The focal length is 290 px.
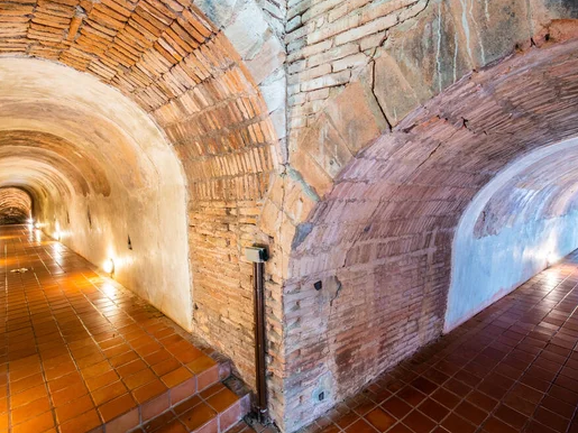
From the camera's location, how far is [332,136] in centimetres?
236

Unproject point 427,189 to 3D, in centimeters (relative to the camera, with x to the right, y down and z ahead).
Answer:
(171, -34, 355)

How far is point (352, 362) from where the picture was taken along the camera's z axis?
146 inches

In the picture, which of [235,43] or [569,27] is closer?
[569,27]

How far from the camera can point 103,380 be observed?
3583mm

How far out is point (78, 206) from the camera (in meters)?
10.4

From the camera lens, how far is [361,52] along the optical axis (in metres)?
2.11

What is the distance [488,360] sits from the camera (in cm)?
441

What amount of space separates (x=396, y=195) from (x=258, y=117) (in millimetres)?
1739

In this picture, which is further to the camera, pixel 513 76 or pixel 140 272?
pixel 140 272

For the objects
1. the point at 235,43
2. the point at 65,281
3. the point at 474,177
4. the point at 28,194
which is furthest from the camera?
the point at 28,194

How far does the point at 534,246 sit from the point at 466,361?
6.38 meters

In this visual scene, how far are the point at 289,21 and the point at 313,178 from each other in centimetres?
141

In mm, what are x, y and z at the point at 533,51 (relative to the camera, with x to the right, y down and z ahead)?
(1319, -891, 1517)

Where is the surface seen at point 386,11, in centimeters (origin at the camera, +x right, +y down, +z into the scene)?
(66, -137, 195)

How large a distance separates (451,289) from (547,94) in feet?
12.9

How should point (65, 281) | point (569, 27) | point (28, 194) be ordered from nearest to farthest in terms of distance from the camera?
1. point (569, 27)
2. point (65, 281)
3. point (28, 194)

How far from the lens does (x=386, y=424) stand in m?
3.26

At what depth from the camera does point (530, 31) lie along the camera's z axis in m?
1.43

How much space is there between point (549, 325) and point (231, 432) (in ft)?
20.5

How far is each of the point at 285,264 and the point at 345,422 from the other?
2.07 m

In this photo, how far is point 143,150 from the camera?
4644 mm

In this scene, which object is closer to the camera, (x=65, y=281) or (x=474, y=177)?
(x=474, y=177)
